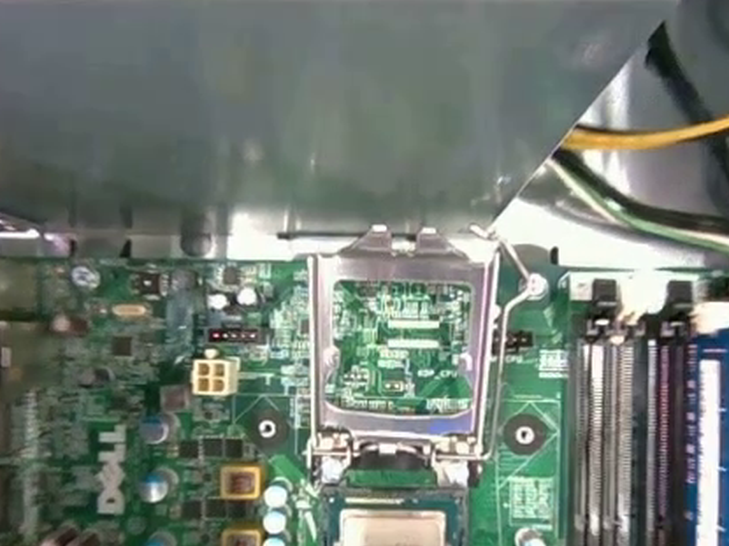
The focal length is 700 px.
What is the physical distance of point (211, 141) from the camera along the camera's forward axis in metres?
0.118

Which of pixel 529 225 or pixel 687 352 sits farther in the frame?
pixel 529 225

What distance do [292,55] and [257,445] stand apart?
0.143 meters

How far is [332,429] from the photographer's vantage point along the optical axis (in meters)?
0.198

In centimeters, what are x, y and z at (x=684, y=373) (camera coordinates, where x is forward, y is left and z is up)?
(19.0, -8.9, -2.8)

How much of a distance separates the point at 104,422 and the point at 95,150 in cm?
10.8

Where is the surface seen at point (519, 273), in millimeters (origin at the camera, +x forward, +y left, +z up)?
(204, -45, 0)

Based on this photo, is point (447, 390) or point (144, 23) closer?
point (144, 23)

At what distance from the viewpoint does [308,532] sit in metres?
0.197

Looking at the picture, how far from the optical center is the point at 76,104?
100 mm

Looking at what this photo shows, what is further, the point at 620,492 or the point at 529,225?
the point at 529,225

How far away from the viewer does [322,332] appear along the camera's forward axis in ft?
0.655

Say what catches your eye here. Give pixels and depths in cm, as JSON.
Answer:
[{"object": "green motherboard", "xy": [158, 434], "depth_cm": 19.5}]

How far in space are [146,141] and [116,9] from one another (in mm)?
48

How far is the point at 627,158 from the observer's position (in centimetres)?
21.6

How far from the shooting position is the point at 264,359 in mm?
204

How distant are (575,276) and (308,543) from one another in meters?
0.111

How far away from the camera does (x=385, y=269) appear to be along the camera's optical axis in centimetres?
19.4
